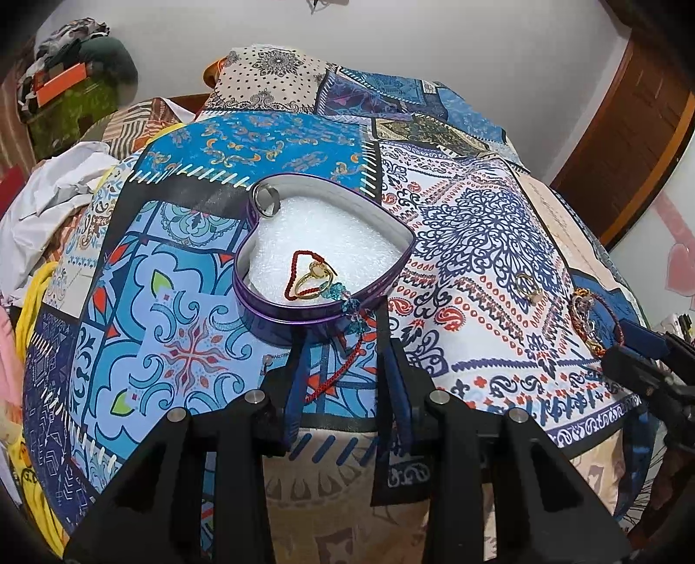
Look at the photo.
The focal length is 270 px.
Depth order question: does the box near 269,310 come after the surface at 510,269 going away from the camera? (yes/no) no
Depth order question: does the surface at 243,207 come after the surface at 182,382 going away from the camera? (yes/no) yes
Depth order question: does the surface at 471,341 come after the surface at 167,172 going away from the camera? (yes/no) no
